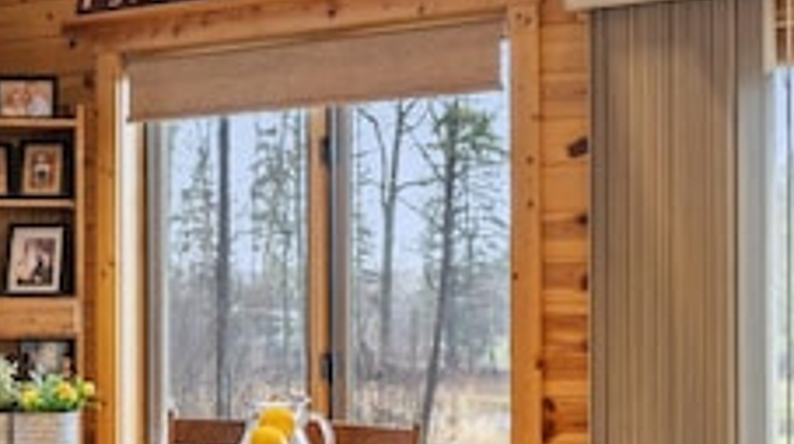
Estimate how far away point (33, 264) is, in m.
5.809
